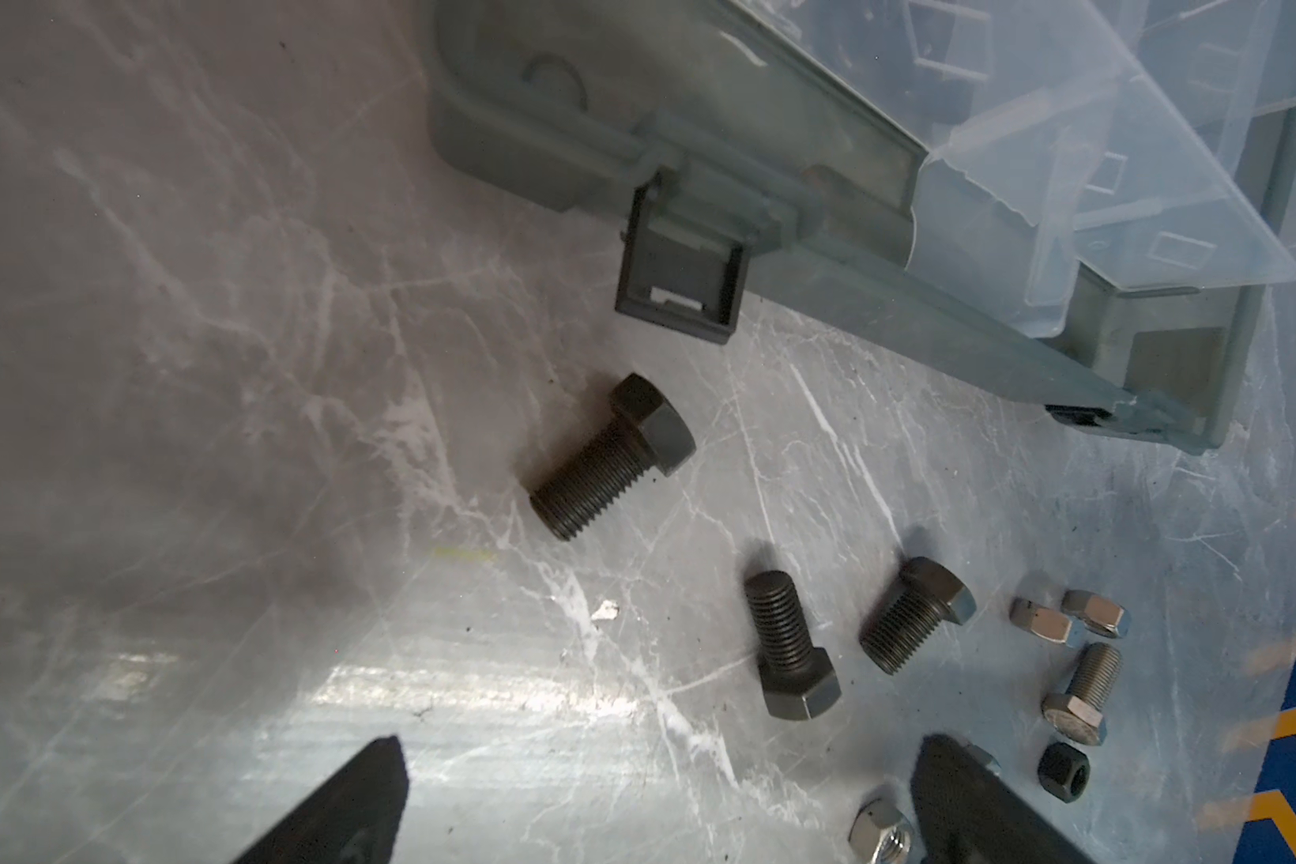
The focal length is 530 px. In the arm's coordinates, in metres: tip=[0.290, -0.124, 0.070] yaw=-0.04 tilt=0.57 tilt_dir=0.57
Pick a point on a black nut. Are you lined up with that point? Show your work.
Black nut: pixel (1063, 762)
Where the gripper would land: (555, 631)
Offset right in the picture ≈ 0.271 m
Offset up in the picture ≈ -0.125 m
Picture right, in the arm's axes = (cos(yaw), sin(yaw)) = (cos(-0.04), sin(-0.04)) = (0.999, -0.040)
Picture up, in the arm's axes = (-sin(yaw), cos(yaw)) = (0.040, 0.999)
Move = offset right · picture right + offset up · picture up = 0.271 · (0.999, -0.040) + (-0.125) · (0.040, 0.999) = (0.266, -0.136) m
New position = tip + move = (0.290, -0.124) + (0.266, -0.136) = (0.556, -0.260) m
Length of the move = √(0.266² + (-0.136)²) = 0.299 m
Lined up (within 0.02 m)? 0.299 ≥ 0.02, so no
